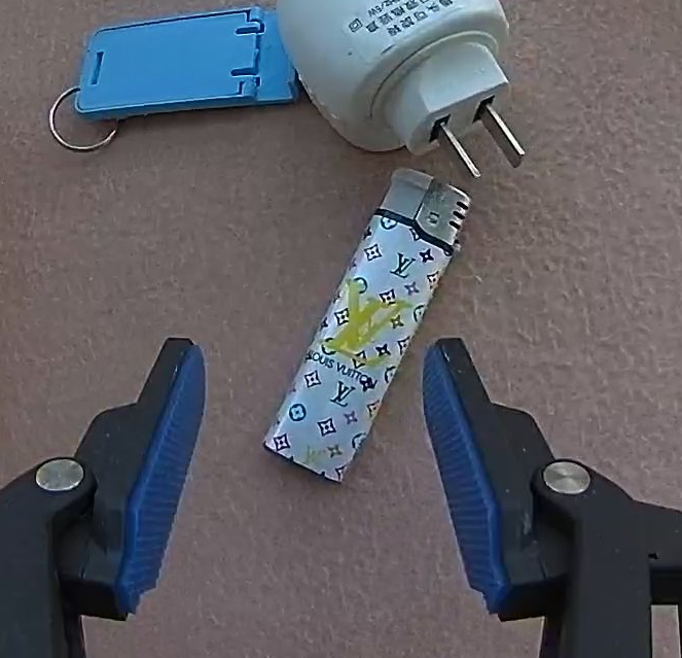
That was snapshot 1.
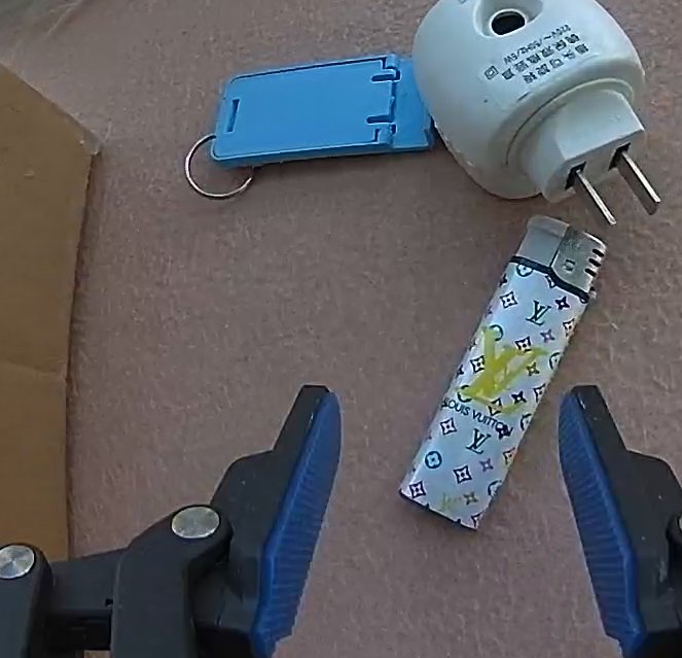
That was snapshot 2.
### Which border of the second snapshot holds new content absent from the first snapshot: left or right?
left

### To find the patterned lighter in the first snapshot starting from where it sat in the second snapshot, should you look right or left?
left

